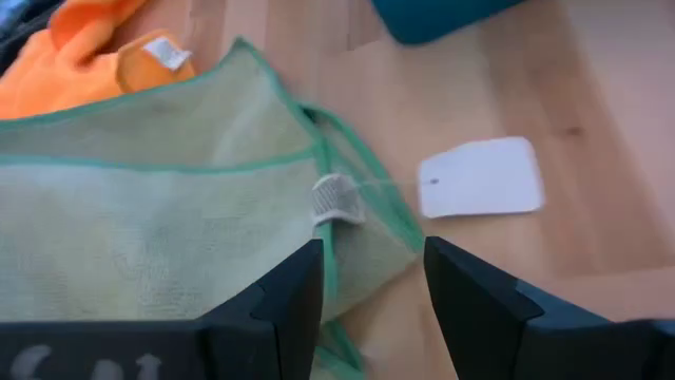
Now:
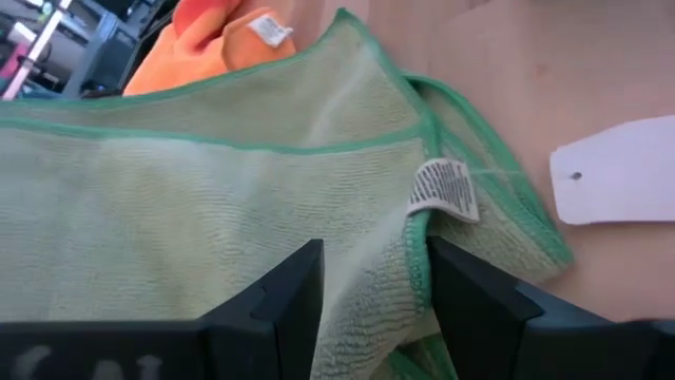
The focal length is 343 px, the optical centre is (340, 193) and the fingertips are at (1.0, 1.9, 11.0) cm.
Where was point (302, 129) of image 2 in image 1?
[206, 150]
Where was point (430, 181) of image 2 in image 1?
[329, 194]
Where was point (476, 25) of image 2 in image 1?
[354, 64]
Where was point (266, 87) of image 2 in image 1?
[167, 109]
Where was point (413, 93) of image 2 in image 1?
[307, 119]
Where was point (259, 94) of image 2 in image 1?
[160, 116]
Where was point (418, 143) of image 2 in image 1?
[312, 161]
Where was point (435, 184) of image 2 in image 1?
[333, 196]
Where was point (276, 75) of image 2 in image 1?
[177, 98]
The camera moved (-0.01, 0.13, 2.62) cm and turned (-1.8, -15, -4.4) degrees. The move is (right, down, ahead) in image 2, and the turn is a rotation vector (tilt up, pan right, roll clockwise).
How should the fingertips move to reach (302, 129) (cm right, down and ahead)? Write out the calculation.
Same point in image 1: (206, 150)
Lens distortion: small
Corrected for the turn = (206, 150) rotated by (1.8, 15, 4.4) degrees = (305, 136)
Parallax in y = 136 - 129 = 7 px, too small to triangulate
Depth by eye ≈ 21.6 cm
Right of the camera = (x - centre x) · depth / focal length = (302 - 340) · 21.6 / 343 = -2.4 cm
Down from the camera = (y - centre y) · depth / focal length = (129 - 193) · 21.6 / 343 = -4.0 cm
Offset = (right, down, depth) - fingertips = (-2.4, -4.0, 21.6) - (1.0, 1.9, 11.0) = (-3.4, -5.9, 10.6) cm
Would closing now pinch that exact spot? no
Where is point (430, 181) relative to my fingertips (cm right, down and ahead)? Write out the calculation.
Same point in image 1: (329, 194)
Lens distortion: small
Corrected for the turn = (329, 194) rotated by (1.8, 15, 4.4) degrees = (421, 186)
Parallax in x = 421 - 430 = -9 px, too small to triangulate
Depth by eye ≈ 12.5 cm
Right of the camera = (x - centre x) · depth / focal length = (430 - 340) · 12.5 / 343 = 3.3 cm
Down from the camera = (y - centre y) · depth / focal length = (181 - 193) · 12.5 / 343 = -0.4 cm
Offset = (right, down, depth) - fingertips = (3.3, -0.4, 12.5) - (1.0, 1.9, 11.0) = (2.3, -2.3, 1.5) cm
Would closing now pinch that exact spot? no
